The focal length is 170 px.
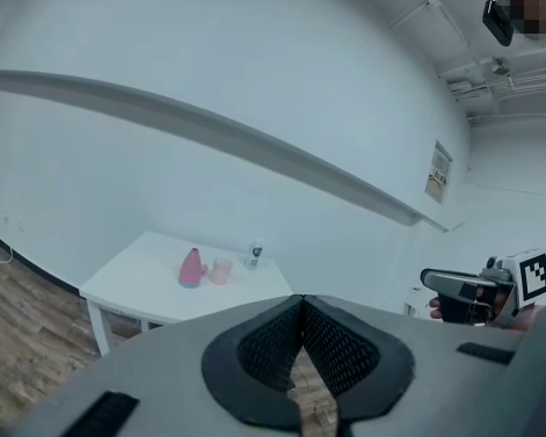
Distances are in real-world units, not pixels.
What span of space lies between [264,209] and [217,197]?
0.30 meters

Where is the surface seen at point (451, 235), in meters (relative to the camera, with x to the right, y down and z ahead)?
(2.106, 0.238, 1.450)

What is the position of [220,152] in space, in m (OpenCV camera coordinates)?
(-0.318, -0.390, 1.004)

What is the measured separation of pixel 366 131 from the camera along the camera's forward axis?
1000 millimetres

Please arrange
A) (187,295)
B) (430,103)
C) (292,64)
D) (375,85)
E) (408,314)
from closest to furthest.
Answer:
1. (187,295)
2. (292,64)
3. (375,85)
4. (430,103)
5. (408,314)

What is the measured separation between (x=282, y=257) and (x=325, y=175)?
2.158 ft

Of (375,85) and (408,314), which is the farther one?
(408,314)

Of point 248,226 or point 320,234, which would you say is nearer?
point 248,226

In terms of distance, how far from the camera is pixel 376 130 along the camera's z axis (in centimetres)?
101.3

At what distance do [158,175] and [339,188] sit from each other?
119.5cm

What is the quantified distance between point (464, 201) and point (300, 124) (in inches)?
86.50

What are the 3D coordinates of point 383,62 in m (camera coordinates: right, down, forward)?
(0.810, -1.232, 0.899)

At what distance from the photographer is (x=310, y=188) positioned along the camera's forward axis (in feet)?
3.82

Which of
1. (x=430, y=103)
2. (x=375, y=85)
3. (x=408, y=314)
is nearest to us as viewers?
(x=375, y=85)

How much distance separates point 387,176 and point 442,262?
1.49m

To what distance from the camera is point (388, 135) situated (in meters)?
1.04

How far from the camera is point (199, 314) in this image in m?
0.52

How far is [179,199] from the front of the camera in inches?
39.64

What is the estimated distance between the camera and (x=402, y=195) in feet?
3.86

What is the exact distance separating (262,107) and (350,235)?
1.12 metres

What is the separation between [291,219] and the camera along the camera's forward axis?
1.18m

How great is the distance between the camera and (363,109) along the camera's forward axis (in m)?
0.96
